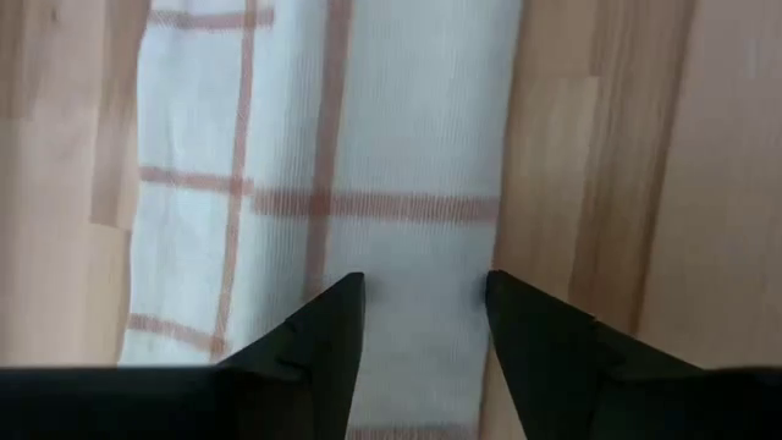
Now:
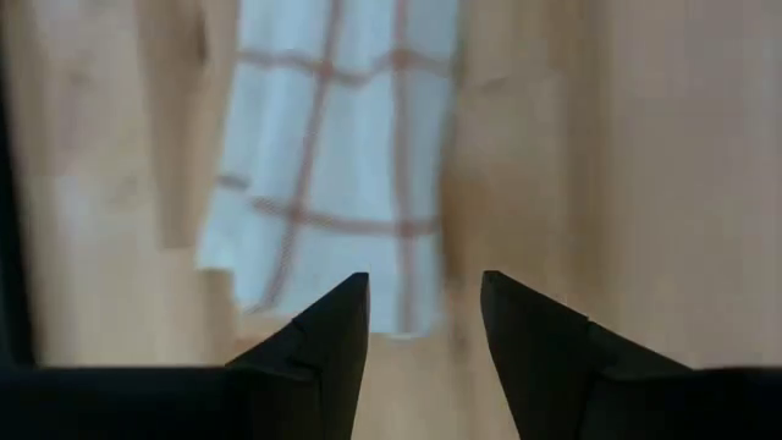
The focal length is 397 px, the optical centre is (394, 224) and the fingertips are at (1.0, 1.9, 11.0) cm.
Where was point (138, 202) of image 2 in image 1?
[79, 165]
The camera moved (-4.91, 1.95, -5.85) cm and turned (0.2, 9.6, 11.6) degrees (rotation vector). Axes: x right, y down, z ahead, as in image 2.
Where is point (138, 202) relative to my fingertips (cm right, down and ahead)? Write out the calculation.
Same point in image 1: (79, 165)
Lens distortion: small
Without the rotation = (79, 165) rotated by (-0.2, -9.6, -11.6) degrees = (-54, 240)
Disparity in x = -54 - 138 = -192 px
Pixels from centre = -54 - 394 = -448 px
Depth = (focal length * move right - pixels from centre * move ahead) / disparity = (397 * (-4.91) - (-448) * (-5.85)) / (-192) = (-1949.27 - 2620.8) / (-192) = -4570.07 / (-192) = 23.8 cm
Right of the camera ≈ -15.5 cm
Down from the camera ≈ -1.3 cm
Offset = (right, down, depth) - fingertips = (-15.5, -1.3, 23.8) - (1.0, 1.9, 11.0) = (-16.5, -3.2, 12.8) cm
Between the fingers? no
